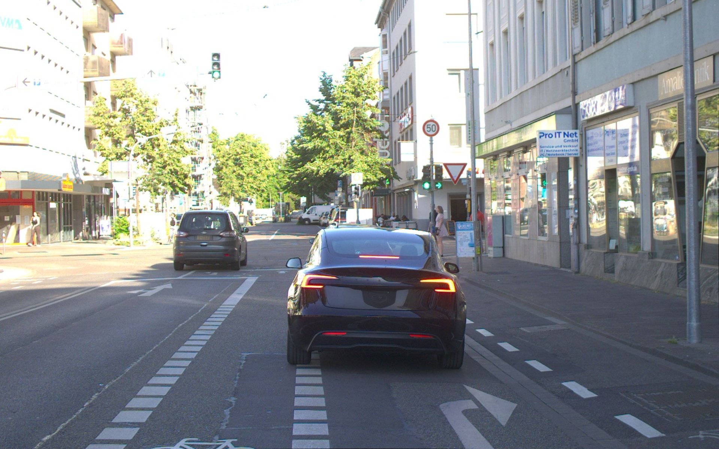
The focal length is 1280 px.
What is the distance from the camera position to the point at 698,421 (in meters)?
9.71

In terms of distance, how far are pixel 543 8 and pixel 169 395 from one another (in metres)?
25.6

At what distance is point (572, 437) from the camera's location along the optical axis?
30.9 feet

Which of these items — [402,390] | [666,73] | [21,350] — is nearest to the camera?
[402,390]

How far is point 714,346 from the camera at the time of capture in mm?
14064

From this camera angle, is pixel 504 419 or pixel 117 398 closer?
pixel 504 419

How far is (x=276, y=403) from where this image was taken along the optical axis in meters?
11.0

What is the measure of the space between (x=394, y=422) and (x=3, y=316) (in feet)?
45.4

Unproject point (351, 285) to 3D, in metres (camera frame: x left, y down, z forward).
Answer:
(0.05, 0.63, 12.39)

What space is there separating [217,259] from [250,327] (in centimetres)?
1685

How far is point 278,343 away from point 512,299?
27.6 ft

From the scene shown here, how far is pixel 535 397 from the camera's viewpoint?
37.9 ft

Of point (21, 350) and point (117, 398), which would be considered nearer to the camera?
point (117, 398)

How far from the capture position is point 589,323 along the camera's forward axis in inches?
693

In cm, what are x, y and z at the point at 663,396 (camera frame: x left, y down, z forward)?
(-263, 151, 1105)

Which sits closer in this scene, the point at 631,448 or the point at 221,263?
the point at 631,448

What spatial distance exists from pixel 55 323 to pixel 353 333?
8.60 m

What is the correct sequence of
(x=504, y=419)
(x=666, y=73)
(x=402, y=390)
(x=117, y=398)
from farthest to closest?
(x=666, y=73), (x=402, y=390), (x=117, y=398), (x=504, y=419)

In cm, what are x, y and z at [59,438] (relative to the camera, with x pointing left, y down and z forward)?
(210, 153, 905)

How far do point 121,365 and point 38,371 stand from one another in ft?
3.18

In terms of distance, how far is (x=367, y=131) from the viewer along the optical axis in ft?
252

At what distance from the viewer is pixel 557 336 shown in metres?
16.6

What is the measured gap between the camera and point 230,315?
20.7m
